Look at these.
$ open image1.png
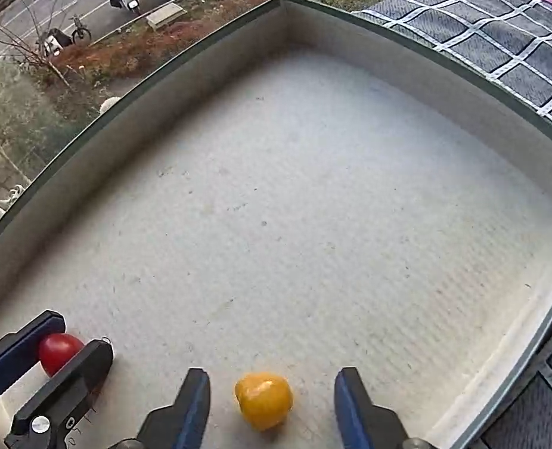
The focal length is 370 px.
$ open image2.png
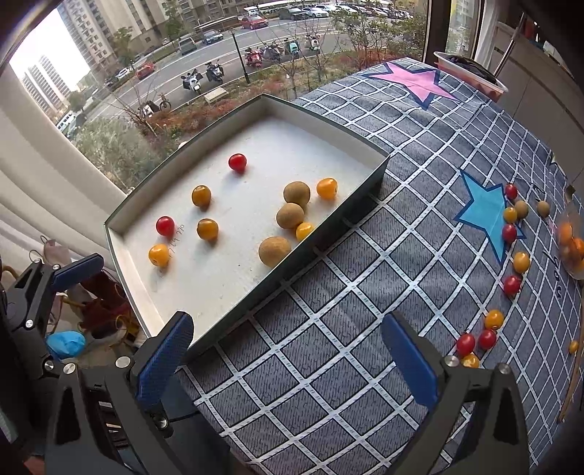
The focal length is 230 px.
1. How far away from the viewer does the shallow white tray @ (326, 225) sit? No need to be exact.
around 20 cm
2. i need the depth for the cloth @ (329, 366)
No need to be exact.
around 17 cm
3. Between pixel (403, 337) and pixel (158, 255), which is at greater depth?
pixel (158, 255)
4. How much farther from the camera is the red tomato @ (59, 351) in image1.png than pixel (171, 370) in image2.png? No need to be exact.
4 cm
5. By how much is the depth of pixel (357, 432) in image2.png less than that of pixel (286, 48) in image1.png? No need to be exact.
8 cm
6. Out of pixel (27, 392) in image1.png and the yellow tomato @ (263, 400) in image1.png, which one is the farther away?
pixel (27, 392) in image1.png
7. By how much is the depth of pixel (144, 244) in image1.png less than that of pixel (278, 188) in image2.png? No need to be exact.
7 cm
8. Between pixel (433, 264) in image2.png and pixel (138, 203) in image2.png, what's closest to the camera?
pixel (433, 264) in image2.png
